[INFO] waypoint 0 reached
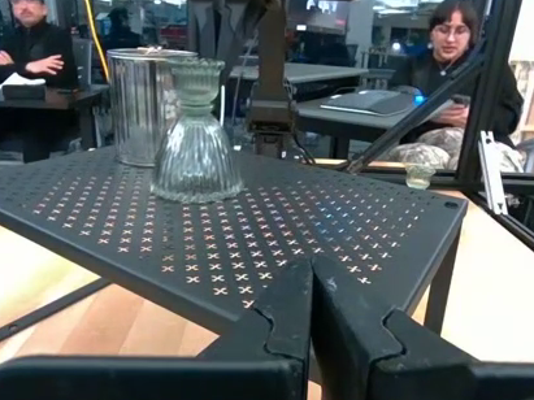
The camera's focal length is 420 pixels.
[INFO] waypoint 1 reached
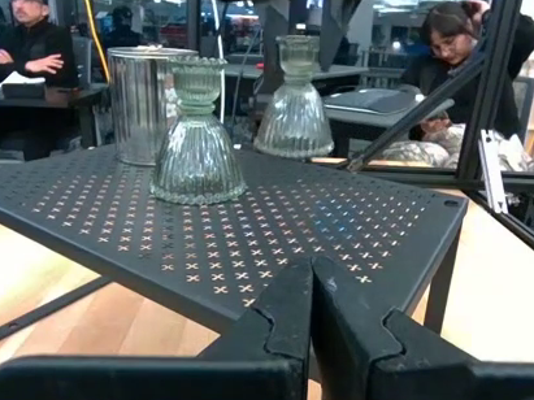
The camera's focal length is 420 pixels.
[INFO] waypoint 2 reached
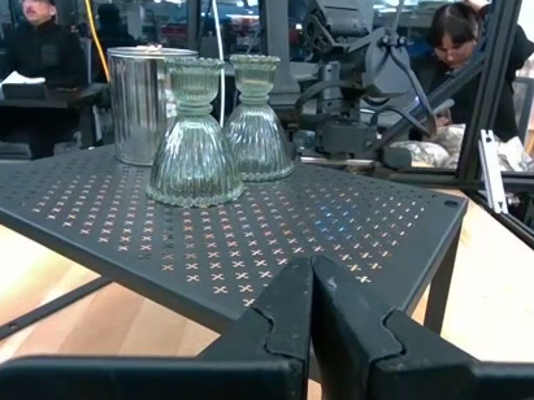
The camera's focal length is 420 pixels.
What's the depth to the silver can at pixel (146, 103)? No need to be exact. About 34 centimeters from the camera.
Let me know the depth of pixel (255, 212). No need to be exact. It's 26 centimeters away.
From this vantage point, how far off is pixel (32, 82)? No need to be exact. Approximately 260 centimeters.
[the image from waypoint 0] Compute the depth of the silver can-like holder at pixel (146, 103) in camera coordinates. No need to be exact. Approximately 34 centimeters.
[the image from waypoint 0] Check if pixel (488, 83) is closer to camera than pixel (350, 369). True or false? False
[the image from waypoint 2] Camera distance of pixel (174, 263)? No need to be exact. Pixel (174, 263) sits about 20 centimeters away.
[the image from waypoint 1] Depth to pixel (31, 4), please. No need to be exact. Roughly 253 centimeters from the viewpoint.
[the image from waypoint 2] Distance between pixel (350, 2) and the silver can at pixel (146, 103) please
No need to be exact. The distance is about 34 centimeters.
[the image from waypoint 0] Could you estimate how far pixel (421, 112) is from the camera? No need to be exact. About 78 centimeters from the camera.
